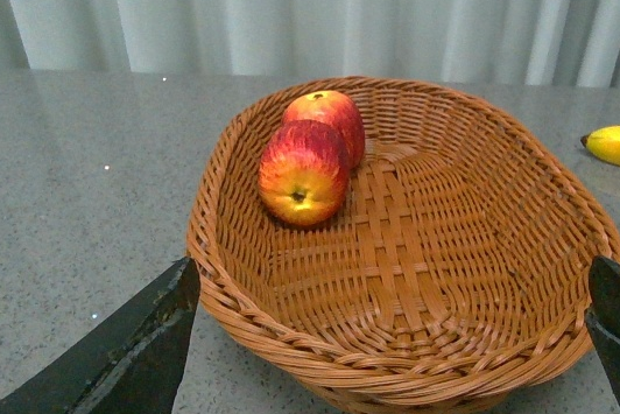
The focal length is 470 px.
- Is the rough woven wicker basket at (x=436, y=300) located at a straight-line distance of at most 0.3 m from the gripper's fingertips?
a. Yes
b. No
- a
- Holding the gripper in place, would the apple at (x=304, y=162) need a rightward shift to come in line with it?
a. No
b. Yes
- b
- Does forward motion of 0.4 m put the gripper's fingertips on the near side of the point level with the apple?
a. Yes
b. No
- b
